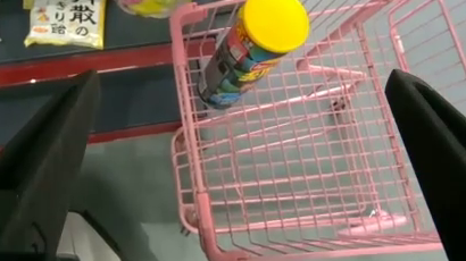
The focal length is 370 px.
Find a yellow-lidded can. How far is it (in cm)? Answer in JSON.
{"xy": [271, 28], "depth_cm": 34.1}
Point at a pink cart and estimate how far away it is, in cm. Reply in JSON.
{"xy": [298, 185], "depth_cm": 110.0}
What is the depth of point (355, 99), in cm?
116.8
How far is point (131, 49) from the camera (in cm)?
65.5
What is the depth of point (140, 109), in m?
1.027
